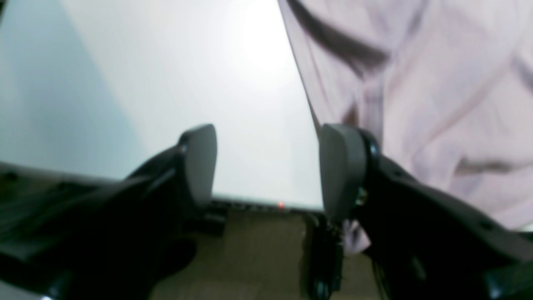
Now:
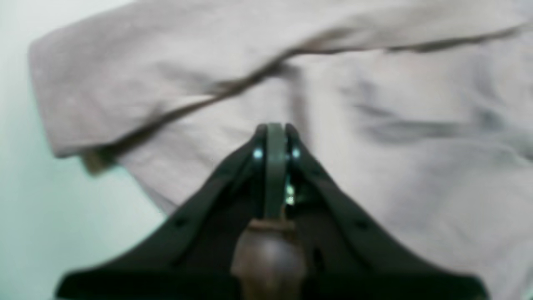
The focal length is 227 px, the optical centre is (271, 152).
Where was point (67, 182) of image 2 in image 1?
out of view
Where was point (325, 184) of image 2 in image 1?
on the gripper
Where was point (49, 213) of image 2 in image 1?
out of view
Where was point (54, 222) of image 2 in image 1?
out of view
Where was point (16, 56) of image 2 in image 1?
out of view
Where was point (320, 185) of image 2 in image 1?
on the gripper
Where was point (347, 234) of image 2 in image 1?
on the gripper
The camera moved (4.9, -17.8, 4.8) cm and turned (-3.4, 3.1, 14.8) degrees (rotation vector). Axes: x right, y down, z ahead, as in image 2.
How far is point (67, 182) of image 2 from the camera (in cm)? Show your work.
In image 1: out of view, so can't triangulate
Estimated depth ≈ 14.2 cm
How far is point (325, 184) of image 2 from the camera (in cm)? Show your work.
In image 1: it moves with the camera, so can't triangulate
Estimated depth ≈ 8.1 cm
